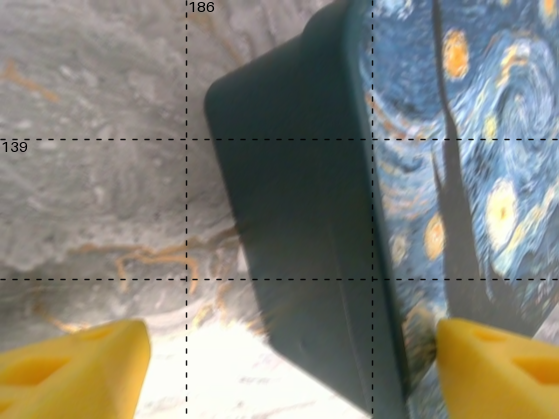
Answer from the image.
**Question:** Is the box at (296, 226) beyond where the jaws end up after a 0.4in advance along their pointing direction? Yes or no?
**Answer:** yes

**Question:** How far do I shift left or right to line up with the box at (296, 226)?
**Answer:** 0.1in right

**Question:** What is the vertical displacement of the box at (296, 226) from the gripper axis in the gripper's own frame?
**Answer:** 0.9in up

